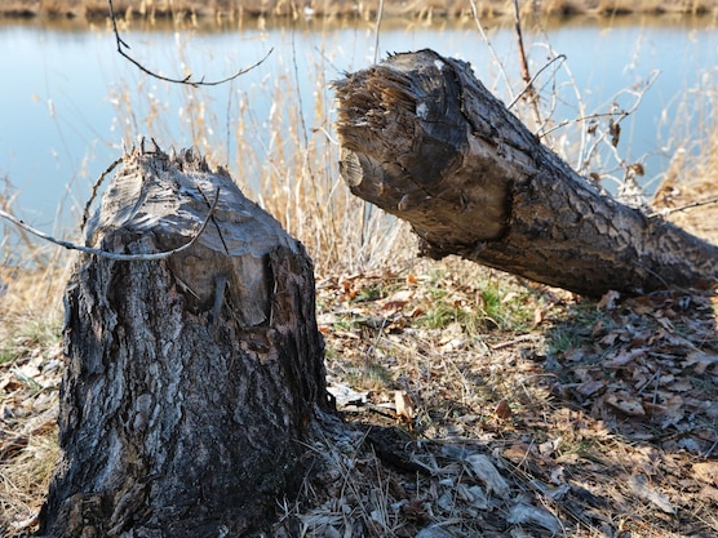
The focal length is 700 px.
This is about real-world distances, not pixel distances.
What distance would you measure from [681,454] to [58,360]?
2600 mm

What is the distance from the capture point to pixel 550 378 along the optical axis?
2915 millimetres

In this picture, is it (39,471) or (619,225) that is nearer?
(39,471)

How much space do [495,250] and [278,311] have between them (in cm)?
132

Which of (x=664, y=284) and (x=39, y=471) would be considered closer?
(x=39, y=471)

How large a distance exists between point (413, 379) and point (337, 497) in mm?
918

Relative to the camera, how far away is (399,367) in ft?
9.83

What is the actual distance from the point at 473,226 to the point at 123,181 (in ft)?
4.46

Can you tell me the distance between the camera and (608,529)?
2.08 meters

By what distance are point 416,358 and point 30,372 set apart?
5.69ft

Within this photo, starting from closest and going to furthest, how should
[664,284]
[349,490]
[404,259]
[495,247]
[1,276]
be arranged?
[349,490], [495,247], [664,284], [404,259], [1,276]

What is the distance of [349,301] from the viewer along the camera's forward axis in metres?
3.78

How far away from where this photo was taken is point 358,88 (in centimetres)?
228

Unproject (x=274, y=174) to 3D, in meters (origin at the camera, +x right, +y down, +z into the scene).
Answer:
(-0.60, -0.67, 4.96)

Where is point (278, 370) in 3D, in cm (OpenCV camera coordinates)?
(-23, 29, 199)

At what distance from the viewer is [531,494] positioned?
7.14ft

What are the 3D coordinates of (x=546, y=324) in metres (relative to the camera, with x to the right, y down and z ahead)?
(0.90, 0.27, 3.37)

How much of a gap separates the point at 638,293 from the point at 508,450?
5.05 ft

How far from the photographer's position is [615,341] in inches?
124

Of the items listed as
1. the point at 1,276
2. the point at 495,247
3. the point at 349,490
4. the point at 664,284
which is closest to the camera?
the point at 349,490

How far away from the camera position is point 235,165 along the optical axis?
18.1ft

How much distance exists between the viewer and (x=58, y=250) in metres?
5.04
